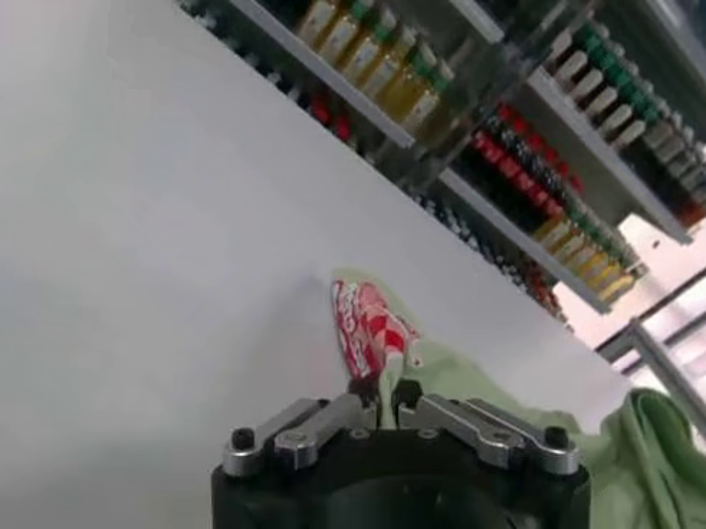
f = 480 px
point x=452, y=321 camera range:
0.4 metres
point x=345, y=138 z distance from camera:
1.4 metres
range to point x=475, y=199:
1.4 metres
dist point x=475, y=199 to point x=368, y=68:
0.5 metres
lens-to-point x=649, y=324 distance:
2.6 metres
